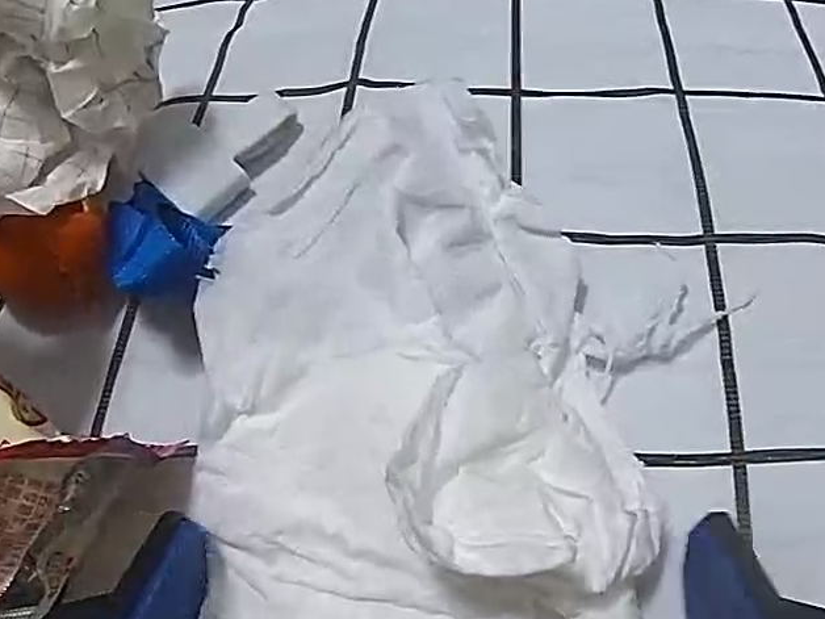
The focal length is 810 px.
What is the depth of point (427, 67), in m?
0.191
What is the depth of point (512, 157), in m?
0.171
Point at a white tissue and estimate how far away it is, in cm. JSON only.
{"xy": [424, 482], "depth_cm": 10.9}
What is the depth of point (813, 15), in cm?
19.5
